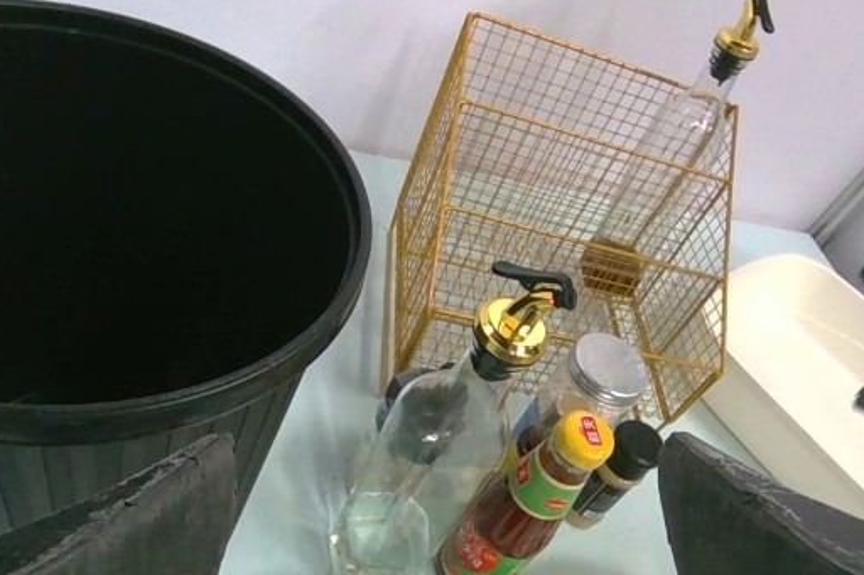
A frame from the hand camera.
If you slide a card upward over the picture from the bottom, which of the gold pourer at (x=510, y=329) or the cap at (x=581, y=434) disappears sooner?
the cap
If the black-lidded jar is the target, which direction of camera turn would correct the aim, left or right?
right
